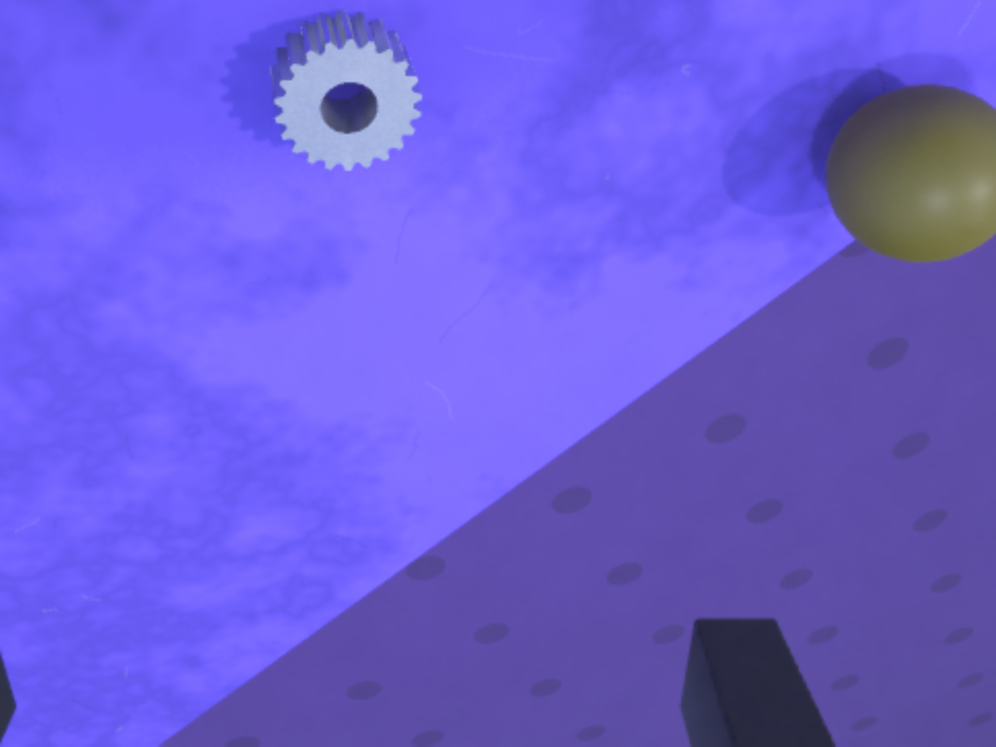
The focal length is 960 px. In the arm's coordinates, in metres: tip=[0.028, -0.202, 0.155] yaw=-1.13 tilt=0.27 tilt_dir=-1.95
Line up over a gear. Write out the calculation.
Gear: at (344, 118)
Spot straight below the gripper: (276, 109)
Error right in the picture ≈ 0.013 m
Error up in the picture ≈ 0.001 m
Picture right, in the arm's axes = (cos(yaw), sin(yaw)) = (cos(-1.13), sin(-1.13)) = (0.427, -0.904)
Picture up, in the arm's axes = (-sin(yaw), cos(yaw)) = (0.904, 0.427)
Move = error right · picture right + error up · picture up = 0.013 · (0.427, -0.904) + 0.001 · (0.904, 0.427) = (0.006, -0.011) m
New position = tip + move = (0.028, -0.202) + (0.006, -0.011) = (0.034, -0.213) m
Distance to move = √(0.006² + (-0.011)²) = 0.013 m
Lined up to begin with (within 0.02 m)? 0.013 < 0.02, so yes
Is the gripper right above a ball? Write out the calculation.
Ball: at (925, 173)
Spot straight below the gripper: (276, 109)
Error right in the picture ≈ 0.130 m
Error up in the picture ≈ -0.011 m
Picture right, in the arm's axes = (cos(yaw), sin(yaw)) = (cos(-1.13), sin(-1.13)) = (0.427, -0.904)
Picture up, in the arm's axes = (-sin(yaw), cos(yaw)) = (0.904, 0.427)
Move = error right · picture right + error up · picture up = 0.130 · (0.427, -0.904) + (-0.011) · (0.904, 0.427) = (0.046, -0.122) m
New position = tip + move = (0.028, -0.202) + (0.046, -0.122) = (0.074, -0.324) m
Distance to move = √(0.046² + (-0.122)²) = 0.130 m
Lined up (within 0.02 m)? 0.130 ≥ 0.02, so no
